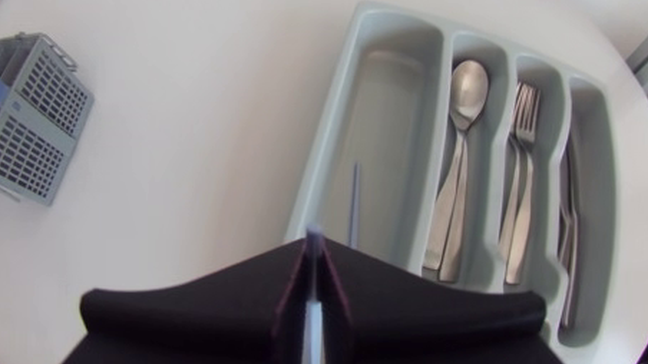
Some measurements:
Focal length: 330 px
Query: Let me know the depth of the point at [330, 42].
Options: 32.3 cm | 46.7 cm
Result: 32.3 cm
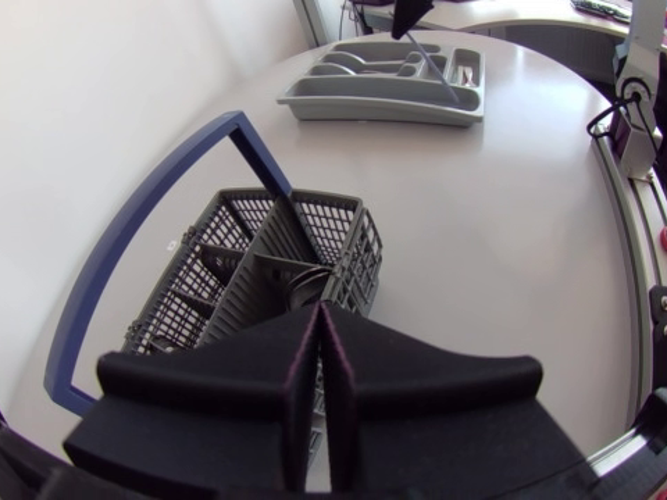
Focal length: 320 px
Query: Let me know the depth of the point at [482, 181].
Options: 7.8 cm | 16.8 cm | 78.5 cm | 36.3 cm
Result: 36.3 cm
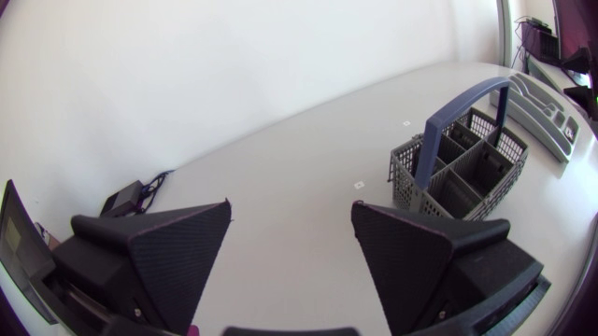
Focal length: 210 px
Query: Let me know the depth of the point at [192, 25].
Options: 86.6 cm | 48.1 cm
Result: 48.1 cm
